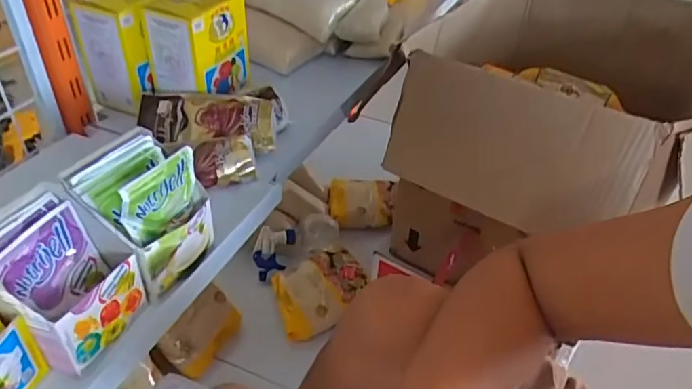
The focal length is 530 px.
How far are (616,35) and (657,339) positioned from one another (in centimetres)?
67.1

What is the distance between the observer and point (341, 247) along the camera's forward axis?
1.118 m

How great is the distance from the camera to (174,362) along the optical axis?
854mm

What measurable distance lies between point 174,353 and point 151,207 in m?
0.490

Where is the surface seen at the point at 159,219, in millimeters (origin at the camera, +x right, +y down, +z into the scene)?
(-160, 22, 460)

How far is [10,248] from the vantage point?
0.385m

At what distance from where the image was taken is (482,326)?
338 millimetres

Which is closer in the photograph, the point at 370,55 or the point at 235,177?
the point at 235,177

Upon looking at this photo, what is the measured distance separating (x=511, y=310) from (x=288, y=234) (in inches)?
29.29

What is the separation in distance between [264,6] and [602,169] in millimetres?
551

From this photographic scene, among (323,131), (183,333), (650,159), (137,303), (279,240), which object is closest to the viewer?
(137,303)

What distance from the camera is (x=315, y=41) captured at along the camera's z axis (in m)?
0.838

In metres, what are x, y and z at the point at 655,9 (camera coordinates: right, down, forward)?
(0.503, -0.302, 0.852)

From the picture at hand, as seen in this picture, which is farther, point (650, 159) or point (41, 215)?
point (650, 159)

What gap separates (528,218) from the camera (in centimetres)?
56.5

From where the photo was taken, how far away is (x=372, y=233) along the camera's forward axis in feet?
3.773

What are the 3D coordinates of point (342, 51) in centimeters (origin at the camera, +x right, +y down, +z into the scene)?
(-0.5, -23.2, 86.4)

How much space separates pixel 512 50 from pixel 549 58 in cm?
9.7

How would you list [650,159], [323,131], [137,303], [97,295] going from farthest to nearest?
[323,131], [650,159], [137,303], [97,295]

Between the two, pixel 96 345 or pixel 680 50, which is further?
pixel 680 50

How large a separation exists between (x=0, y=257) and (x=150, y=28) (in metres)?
0.365

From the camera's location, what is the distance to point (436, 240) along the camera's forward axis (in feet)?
2.535

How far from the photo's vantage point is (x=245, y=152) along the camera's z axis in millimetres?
586
